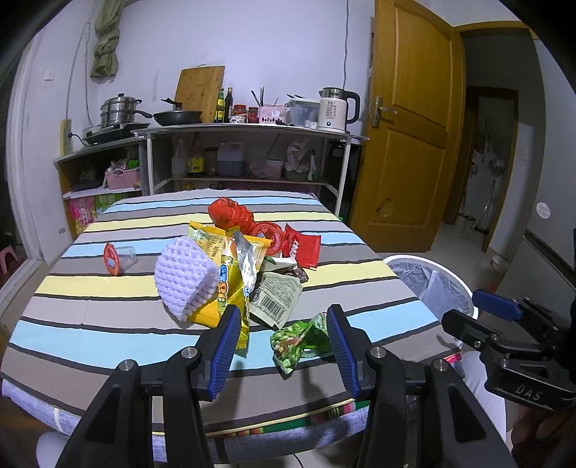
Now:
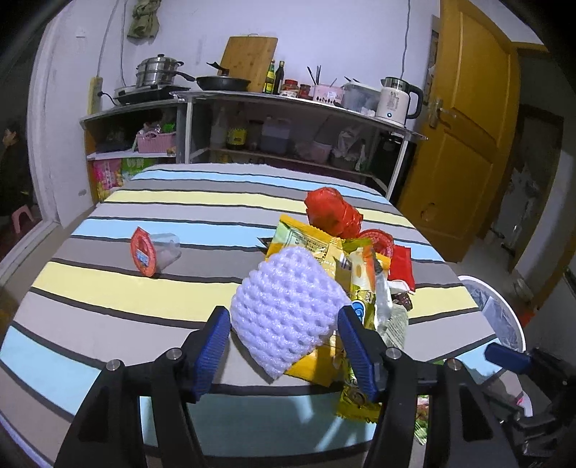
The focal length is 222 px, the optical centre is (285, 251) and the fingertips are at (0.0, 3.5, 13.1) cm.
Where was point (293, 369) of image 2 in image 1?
[197, 316]
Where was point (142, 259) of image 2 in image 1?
[111, 263]
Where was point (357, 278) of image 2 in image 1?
[224, 250]
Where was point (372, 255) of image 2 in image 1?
[234, 235]
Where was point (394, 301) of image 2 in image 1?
[286, 273]
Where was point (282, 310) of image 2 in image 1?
[174, 275]
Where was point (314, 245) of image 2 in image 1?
[214, 239]
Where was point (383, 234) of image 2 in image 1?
[272, 224]
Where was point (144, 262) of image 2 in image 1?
[112, 265]
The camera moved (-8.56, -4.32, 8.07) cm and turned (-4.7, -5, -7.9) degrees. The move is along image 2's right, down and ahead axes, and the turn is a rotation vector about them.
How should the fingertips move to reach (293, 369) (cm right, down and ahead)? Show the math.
Match in image 1: (197, 316)
Lens distortion: large, but it has little effect on this depth
With the camera's turn undone = (197, 316) rotated by (4.7, 5, 7.9) degrees = (214, 284)
Parallax in y = 284 - 369 = -85 px
Pixels from centre = 284 - 251 = 33 px
Depth = (focal length · move down - pixels from centre · move ahead) / parallax = (222 · (-4.32) - 33 · 8.07) / (-85) = (-959.04 - 266.31) / (-85) = -1225.35 / (-85) = 14.4 cm
Right of the camera ≈ 0.5 cm
Down from the camera ≈ 8.5 cm
From the fingertips = (right, down, depth) - fingertips = (0.5, 8.5, 14.4) - (0.0, 3.5, 13.1) = (0.5, 5.0, 1.3) cm
Between the fingers? no
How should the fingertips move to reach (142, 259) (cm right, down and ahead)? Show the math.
Match in image 1: (111, 263)
Lens distortion: too large to triangulate
Depth ≈ 17.9 cm
Right of the camera ≈ -13.6 cm
Down from the camera ≈ 0.7 cm
From the fingertips = (right, down, depth) - fingertips = (-13.6, 0.7, 17.9) - (0.0, 3.5, 13.1) = (-13.6, -2.8, 4.8) cm
Between the fingers? no
